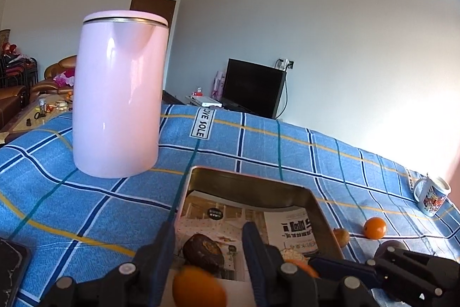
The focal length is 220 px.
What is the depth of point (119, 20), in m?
0.180
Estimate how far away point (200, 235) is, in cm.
17.9
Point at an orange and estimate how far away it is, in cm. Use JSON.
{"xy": [199, 293], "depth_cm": 12.3}
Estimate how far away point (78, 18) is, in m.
2.558
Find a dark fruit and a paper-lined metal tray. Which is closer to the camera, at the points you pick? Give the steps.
Dark fruit: at (203, 248), depth ≈ 16.5 cm
Paper-lined metal tray: at (249, 186), depth ≈ 25.4 cm
Compare the depths: 16.5 < 25.4
Answer: dark fruit
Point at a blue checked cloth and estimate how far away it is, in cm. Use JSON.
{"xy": [37, 200], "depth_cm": 19.4}
